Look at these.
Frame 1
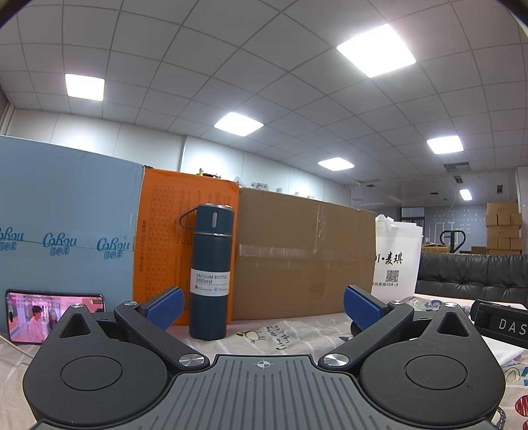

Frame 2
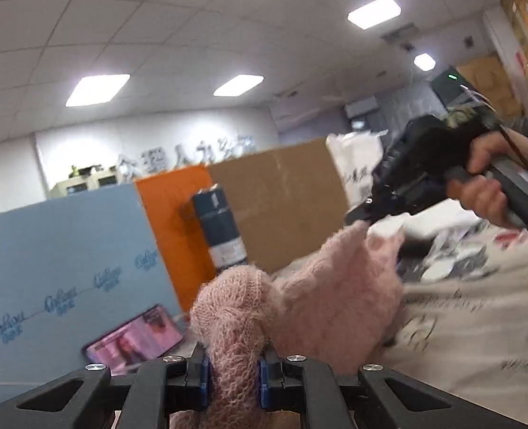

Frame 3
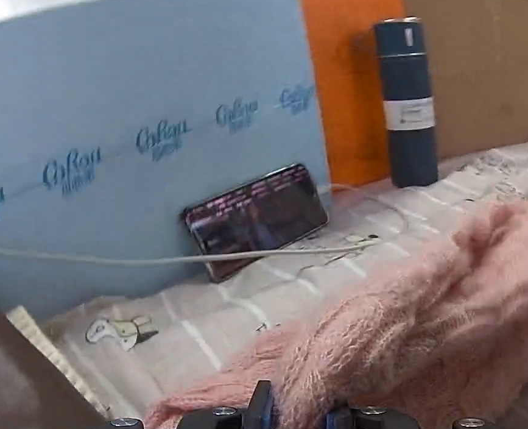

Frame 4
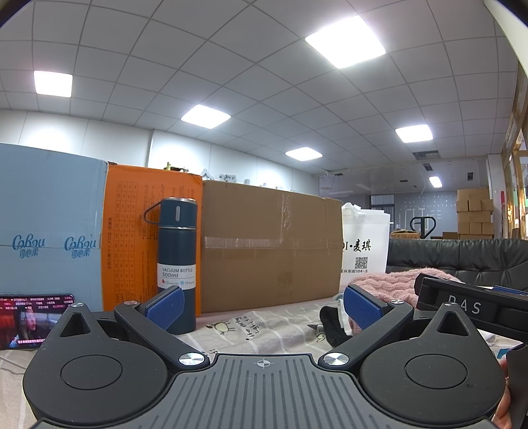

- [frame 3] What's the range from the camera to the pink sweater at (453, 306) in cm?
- 14 cm
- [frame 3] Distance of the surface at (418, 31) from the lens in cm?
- 51 cm
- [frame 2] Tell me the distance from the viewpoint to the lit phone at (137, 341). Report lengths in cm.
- 45 cm
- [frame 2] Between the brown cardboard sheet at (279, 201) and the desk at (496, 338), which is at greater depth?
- The brown cardboard sheet
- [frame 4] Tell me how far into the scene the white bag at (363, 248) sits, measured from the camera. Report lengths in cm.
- 77 cm
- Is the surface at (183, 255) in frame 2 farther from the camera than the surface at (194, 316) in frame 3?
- Yes
